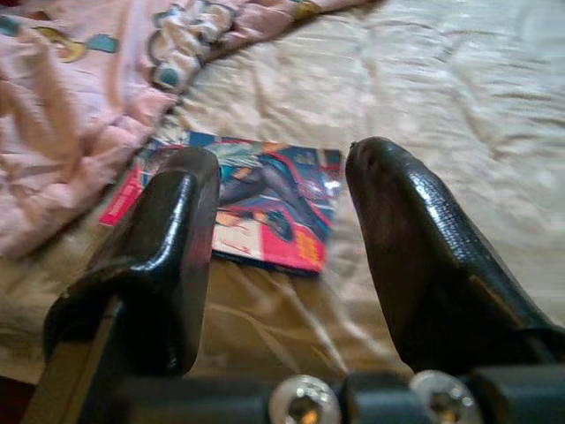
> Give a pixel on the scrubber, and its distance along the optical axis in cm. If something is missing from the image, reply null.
null
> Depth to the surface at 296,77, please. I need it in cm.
51.9 cm
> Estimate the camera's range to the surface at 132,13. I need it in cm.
51.9 cm
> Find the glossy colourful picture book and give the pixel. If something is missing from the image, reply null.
256,200
